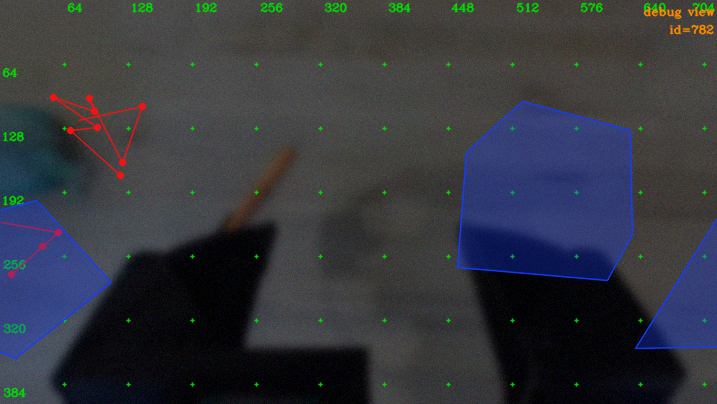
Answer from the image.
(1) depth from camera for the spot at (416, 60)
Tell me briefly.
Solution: The camera is 38.2 cm from the spot at (416, 60).
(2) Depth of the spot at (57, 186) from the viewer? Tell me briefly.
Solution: The spot at (57, 186) sits about 38.8 cm away.
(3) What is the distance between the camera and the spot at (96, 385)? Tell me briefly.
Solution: 9.7 cm.
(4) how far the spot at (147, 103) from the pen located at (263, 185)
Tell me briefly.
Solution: About 13.9 cm, straight-line.
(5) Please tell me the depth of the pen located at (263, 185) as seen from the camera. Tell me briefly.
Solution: 37.6 cm or so.
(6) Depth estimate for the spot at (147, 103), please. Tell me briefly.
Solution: It's about 39.0 cm away.
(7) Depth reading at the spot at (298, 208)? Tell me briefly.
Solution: The depth is 38.4 cm.
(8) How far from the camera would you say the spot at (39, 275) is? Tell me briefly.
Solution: Roughly 39.0 cm from the viewpoint.
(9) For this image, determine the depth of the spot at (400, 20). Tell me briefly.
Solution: Maybe 38.3 cm.
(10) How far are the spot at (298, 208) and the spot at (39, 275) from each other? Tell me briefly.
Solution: Best guess: 25.6 cm.
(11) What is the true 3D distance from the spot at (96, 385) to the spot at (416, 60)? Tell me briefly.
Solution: Straight line: 35.1 cm.
